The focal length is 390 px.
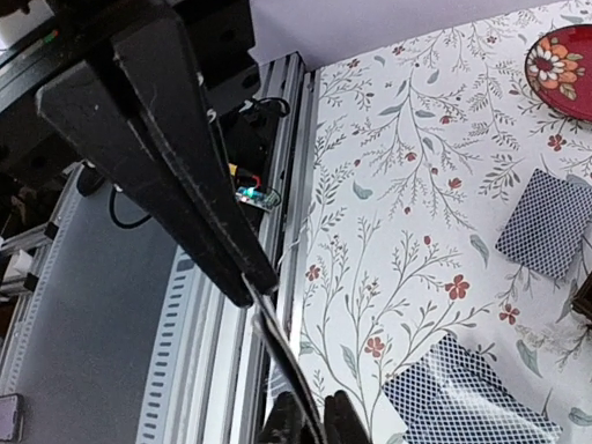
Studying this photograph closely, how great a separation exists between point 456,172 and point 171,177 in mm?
298

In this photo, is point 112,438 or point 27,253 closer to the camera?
point 112,438

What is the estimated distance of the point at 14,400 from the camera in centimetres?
45.4

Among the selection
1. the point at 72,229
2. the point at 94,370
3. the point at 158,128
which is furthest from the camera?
the point at 72,229

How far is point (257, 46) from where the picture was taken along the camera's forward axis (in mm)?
585

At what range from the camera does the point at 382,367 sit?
10.86 inches

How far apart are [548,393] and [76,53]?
0.30m

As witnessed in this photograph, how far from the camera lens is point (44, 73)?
0.09m

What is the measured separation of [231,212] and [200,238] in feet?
0.03

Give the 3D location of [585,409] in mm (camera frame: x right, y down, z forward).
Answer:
(185, 124, 187)

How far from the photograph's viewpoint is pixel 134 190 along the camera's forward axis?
0.09 meters

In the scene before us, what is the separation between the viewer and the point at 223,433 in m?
0.30

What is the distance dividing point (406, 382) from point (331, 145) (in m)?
0.27

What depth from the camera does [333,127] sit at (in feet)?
1.46

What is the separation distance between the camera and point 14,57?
0.09 meters

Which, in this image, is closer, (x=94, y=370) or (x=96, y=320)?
(x=94, y=370)

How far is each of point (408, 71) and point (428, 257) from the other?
9.78 inches

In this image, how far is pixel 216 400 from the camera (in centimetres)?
32.5

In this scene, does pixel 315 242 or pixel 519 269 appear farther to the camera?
pixel 315 242

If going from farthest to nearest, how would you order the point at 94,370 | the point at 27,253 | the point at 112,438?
the point at 27,253 → the point at 94,370 → the point at 112,438

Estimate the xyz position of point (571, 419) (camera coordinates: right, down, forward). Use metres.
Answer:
(0.175, 0.129, 0.189)

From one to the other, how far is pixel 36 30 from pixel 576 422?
33.4 centimetres

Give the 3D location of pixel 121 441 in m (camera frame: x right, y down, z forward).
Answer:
(-0.184, 0.232, 0.346)
